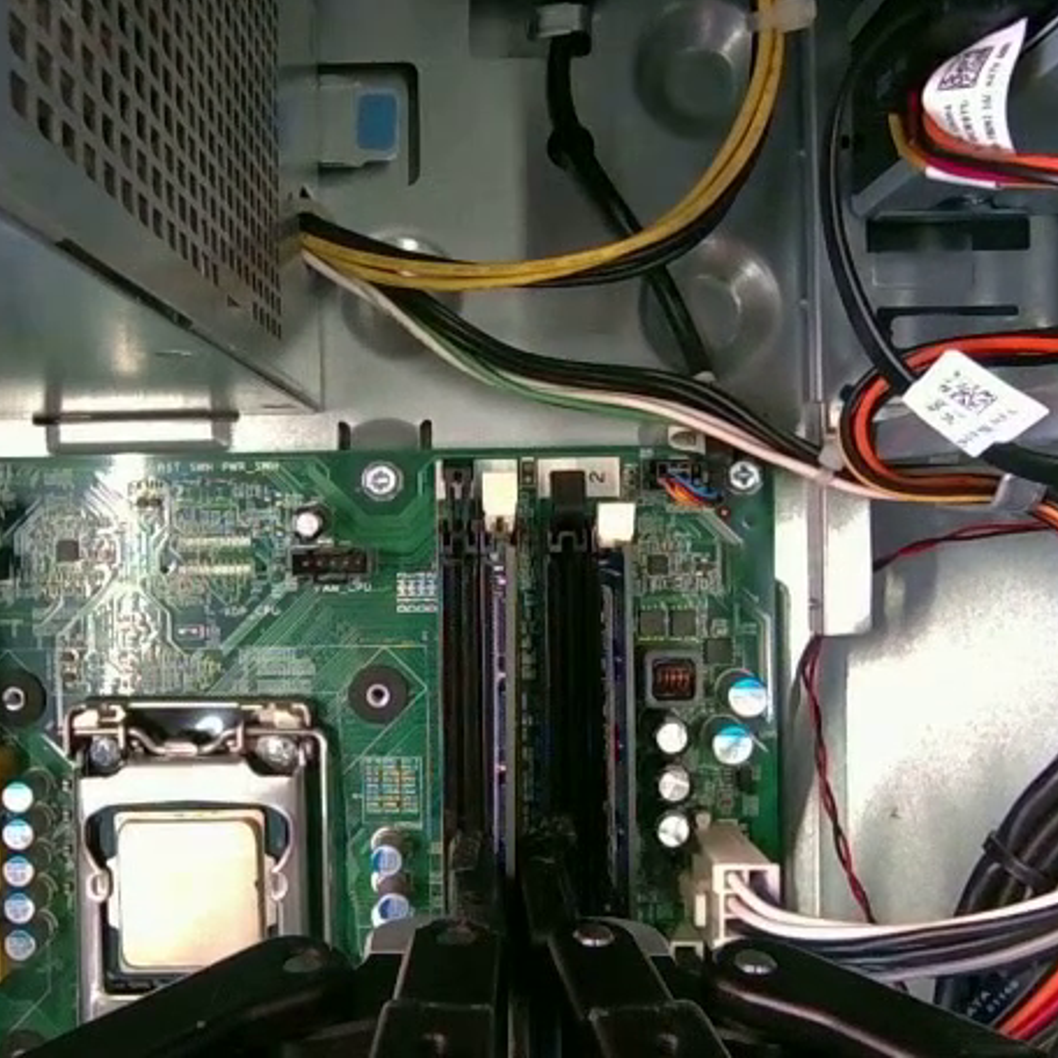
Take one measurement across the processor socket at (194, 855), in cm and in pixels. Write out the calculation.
Physical size ≈ 4.9 cm
Opposite edges: (78, 861), (324, 849)
Size in the image = √((324 - 78)² + (861 - 849)²) = 246 px
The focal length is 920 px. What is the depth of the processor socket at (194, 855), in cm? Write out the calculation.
Distance = focal length × physical size / size in the image = 920 × 4.9 / 246 = 18.3 cm
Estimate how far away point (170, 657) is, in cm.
18.7
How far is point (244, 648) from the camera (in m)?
0.19
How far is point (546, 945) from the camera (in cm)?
9.9
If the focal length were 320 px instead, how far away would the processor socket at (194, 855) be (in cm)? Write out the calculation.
Distance = focal length × physical size / size in the image = 320 × 4.9 / 246 = 6.4 cm
